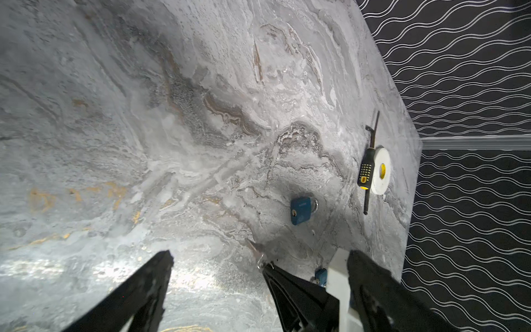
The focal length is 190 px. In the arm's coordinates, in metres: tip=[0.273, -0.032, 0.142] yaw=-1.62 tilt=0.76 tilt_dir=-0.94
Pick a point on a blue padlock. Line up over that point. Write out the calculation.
Blue padlock: pixel (305, 205)
Where the gripper would land: (185, 204)
Gap right in the picture ≈ 0.185 m
Gap up in the picture ≈ -0.030 m
Picture right, in the arm's axes = (cos(yaw), sin(yaw)) = (cos(-1.62), sin(-1.62)) = (-0.049, -0.999)
Picture up, in the arm's axes = (-sin(yaw), cos(yaw)) = (0.999, -0.049)
Move = gap right · picture right + gap up · picture up = 0.185 · (-0.049, -0.999) + (-0.030) · (0.999, -0.049) = (-0.039, -0.183) m
Target = tip + move = (0.273, -0.032) + (-0.039, -0.183) = (0.234, -0.215) m
Distance to move = √((-0.039)² + (-0.183)²) = 0.187 m
Lined up already (within 0.02 m)? 0.187 ≥ 0.02, so no
